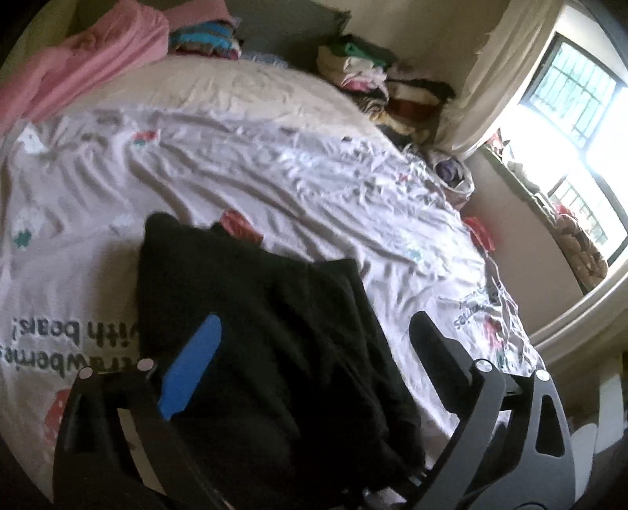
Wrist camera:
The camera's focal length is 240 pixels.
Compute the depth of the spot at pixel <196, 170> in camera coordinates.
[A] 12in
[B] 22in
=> A
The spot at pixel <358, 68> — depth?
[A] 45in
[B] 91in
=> A
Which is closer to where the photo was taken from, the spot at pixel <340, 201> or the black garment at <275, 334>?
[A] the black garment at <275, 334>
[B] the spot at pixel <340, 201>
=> A
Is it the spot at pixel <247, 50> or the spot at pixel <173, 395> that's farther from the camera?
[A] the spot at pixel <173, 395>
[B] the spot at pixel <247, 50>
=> B
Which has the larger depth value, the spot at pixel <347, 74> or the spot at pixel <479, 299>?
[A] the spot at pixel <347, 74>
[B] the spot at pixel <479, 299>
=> A
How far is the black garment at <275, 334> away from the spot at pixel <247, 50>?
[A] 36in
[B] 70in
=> B
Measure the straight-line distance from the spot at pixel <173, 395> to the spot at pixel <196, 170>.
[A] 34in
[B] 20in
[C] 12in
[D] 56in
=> C
